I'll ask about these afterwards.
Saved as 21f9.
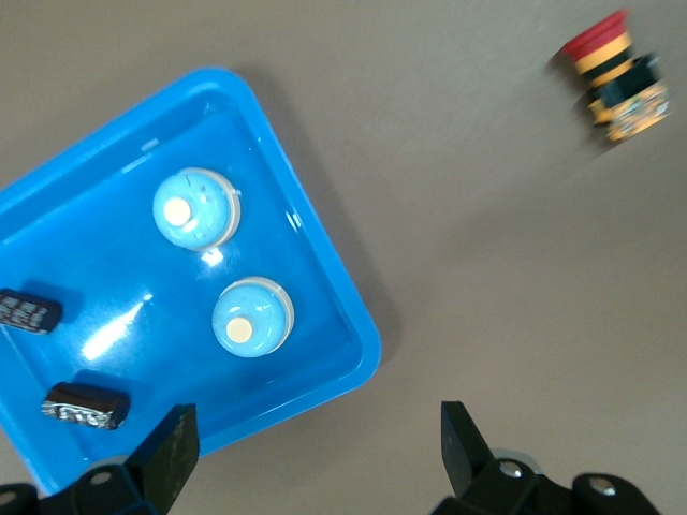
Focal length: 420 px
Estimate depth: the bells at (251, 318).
The distance between the lens and the bells at (251, 318) is 0.313m.

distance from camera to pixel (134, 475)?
The distance from the camera to pixel (134, 475) is 0.111m.

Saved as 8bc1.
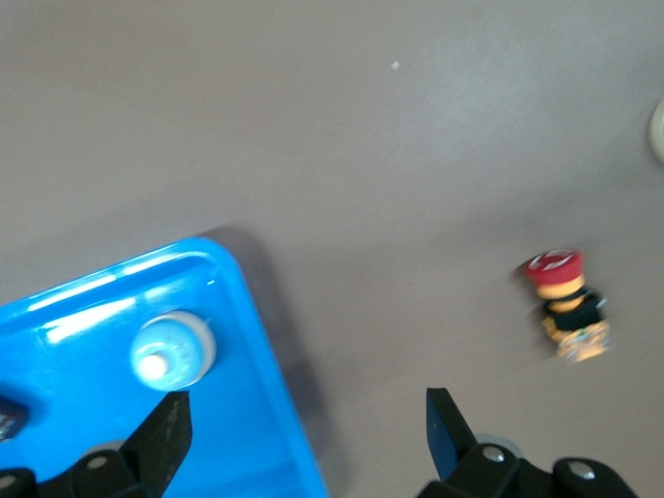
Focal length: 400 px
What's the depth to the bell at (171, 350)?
The distance between the lens and the bell at (171, 350) is 0.308m.

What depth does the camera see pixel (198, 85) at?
Pixel (198, 85) has a depth from the camera of 0.317m.

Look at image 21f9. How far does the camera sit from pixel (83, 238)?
The distance between the lens and pixel (83, 238) is 0.354m.

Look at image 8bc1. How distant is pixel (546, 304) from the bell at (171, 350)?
The distance of the bell at (171, 350) from pixel (546, 304) is about 0.289m.

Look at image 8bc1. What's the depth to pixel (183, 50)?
Pixel (183, 50) lies at roughly 0.314m from the camera.

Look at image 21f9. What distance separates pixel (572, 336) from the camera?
Pixel (572, 336) is at a depth of 0.332m.

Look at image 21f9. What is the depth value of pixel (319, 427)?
The range from the camera to pixel (319, 427) is 0.366m.

